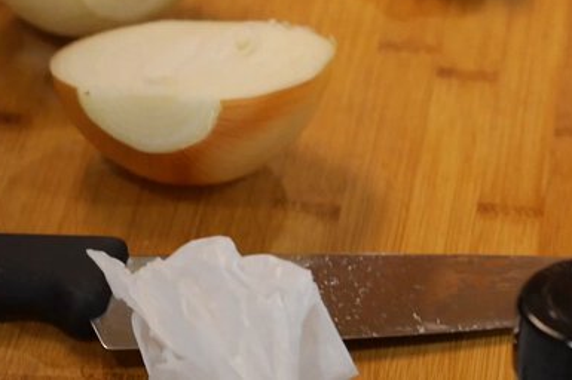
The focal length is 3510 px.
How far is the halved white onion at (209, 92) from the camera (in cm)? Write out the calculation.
Opposite edges: (48, 66), (328, 66)
Actual size ~ 8.5 cm
Size in the image = 328 - 48 = 280 px
Distance = focal length * actual size / size in the image = 3510 * 8.5 / 280 = 106.6 cm
